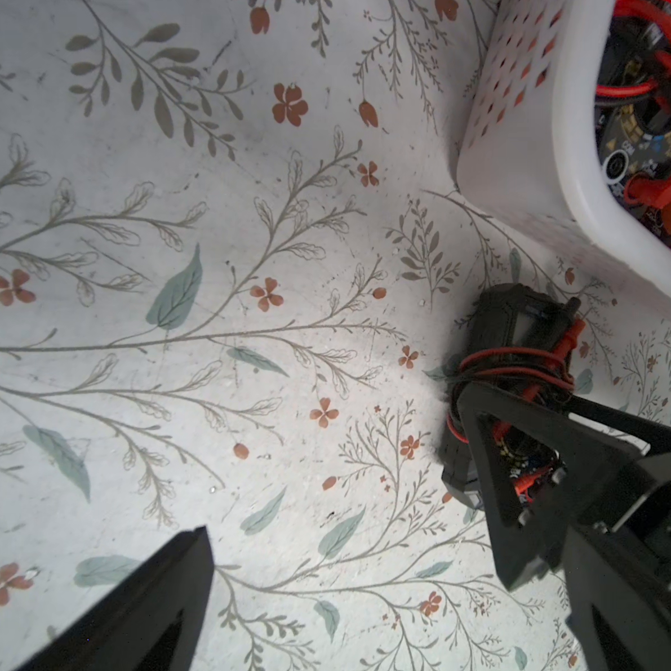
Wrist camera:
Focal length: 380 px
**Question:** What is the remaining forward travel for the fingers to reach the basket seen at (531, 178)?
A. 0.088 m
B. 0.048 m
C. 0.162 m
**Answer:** A

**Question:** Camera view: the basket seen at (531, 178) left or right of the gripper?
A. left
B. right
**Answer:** B

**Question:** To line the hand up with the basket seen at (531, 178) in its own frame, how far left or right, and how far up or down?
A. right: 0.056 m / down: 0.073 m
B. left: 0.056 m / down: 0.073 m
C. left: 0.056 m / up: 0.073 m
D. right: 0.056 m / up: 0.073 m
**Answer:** D

